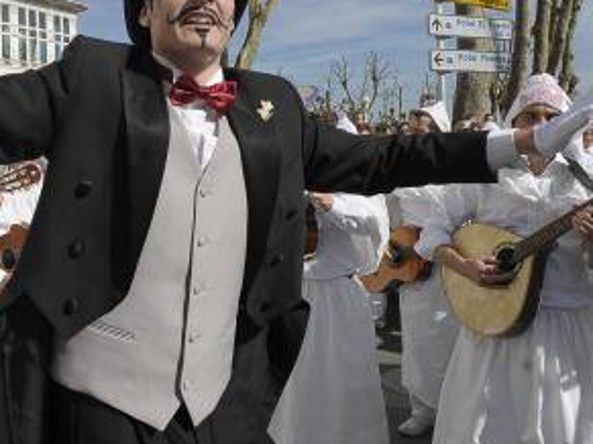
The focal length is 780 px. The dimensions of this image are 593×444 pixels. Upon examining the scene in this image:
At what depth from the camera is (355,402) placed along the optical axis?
4.47m

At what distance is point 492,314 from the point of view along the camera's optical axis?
156 inches

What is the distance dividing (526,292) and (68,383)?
2.36 m

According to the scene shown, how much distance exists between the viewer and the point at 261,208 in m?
2.19

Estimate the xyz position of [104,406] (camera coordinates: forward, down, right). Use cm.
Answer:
(202, 47, -50)

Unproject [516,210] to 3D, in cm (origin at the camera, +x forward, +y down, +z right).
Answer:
(412, -8, 103)

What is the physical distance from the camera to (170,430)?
2100mm

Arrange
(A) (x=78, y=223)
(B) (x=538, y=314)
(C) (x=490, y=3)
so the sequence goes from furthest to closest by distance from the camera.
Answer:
(C) (x=490, y=3), (B) (x=538, y=314), (A) (x=78, y=223)

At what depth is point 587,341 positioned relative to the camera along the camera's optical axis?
12.7 ft

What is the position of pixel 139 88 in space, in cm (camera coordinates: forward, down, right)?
(203, -36, -42)

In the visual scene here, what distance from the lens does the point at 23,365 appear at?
199cm

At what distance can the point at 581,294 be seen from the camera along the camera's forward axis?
153 inches

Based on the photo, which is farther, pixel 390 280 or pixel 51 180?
pixel 390 280

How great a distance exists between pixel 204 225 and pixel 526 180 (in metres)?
2.46

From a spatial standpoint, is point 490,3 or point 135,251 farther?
point 490,3

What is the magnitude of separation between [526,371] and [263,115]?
84.3 inches

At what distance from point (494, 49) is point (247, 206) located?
7649 millimetres

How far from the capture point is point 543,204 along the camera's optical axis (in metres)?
4.01

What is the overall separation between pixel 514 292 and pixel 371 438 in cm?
119

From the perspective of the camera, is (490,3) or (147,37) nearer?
(147,37)

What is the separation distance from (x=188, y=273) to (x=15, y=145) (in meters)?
0.58

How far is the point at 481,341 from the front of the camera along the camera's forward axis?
13.3ft

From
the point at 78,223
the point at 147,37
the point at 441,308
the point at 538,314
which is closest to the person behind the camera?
the point at 78,223
